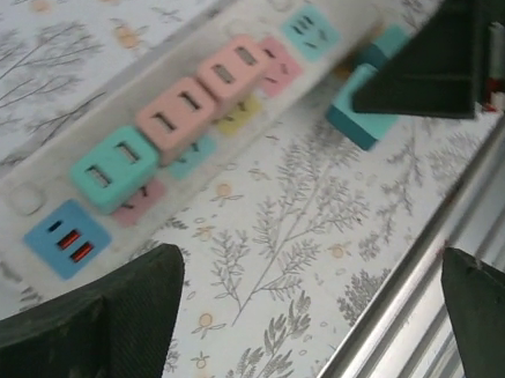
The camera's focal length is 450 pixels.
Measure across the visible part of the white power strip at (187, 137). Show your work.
Real span ≈ 7.9 cm
Edges: (134, 75), (217, 172)
Apparent span = √((217 − 134)² + (172 − 75)²) = 128 px
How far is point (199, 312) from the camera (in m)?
0.30
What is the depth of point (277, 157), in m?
0.34
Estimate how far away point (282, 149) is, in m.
0.34
